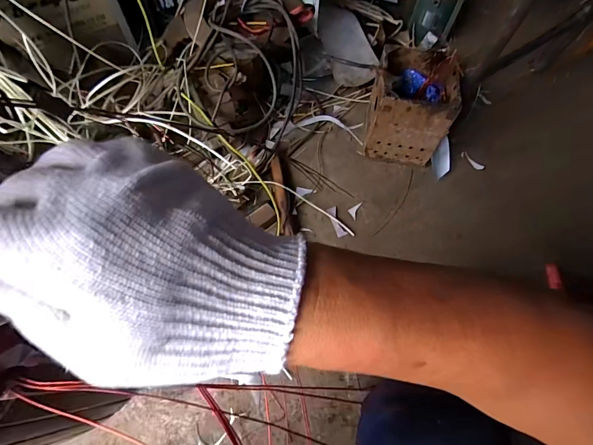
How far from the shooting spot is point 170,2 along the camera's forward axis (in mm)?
1030

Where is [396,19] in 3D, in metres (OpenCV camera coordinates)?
(0.345, -0.703, 1.207)

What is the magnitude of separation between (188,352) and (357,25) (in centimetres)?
118.5

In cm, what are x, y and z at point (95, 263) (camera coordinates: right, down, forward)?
(-6.7, 1.4, 11.6)

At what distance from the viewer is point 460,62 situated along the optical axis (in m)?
0.891

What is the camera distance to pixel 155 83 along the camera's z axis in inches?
36.20

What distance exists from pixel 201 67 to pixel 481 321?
913 millimetres

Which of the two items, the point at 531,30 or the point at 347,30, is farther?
the point at 531,30

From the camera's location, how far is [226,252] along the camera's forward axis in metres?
0.146

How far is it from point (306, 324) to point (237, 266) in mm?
38

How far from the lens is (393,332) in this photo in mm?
152

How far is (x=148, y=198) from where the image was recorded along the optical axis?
0.138 m

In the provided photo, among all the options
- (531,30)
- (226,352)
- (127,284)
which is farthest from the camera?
(531,30)

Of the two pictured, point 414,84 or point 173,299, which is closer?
point 173,299

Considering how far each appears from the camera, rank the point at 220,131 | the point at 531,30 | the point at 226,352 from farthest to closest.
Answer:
the point at 531,30 → the point at 220,131 → the point at 226,352

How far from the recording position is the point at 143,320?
0.121 m

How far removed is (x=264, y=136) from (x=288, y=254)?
0.932 metres

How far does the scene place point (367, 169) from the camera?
101.1cm

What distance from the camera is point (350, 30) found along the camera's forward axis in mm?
1074

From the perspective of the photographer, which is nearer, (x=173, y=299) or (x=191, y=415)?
(x=173, y=299)

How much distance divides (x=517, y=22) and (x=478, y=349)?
82.7 cm

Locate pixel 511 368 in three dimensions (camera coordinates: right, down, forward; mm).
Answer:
(99, 68, 161)

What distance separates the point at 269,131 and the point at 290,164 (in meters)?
0.131
